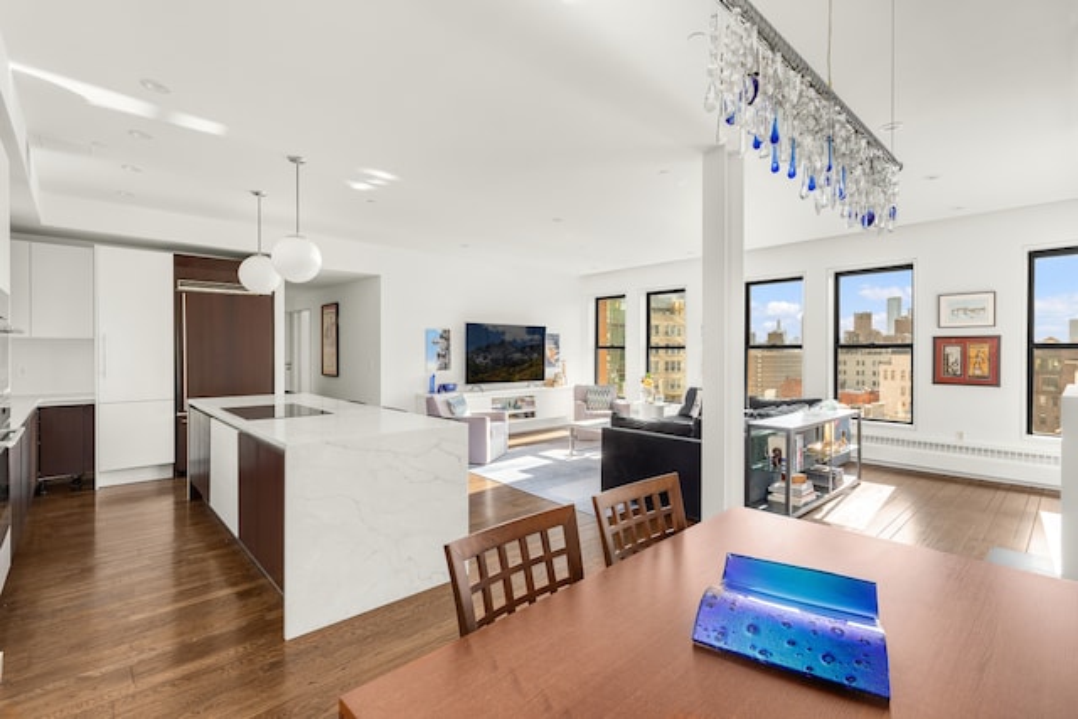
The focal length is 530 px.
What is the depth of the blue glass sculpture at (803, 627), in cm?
101.7
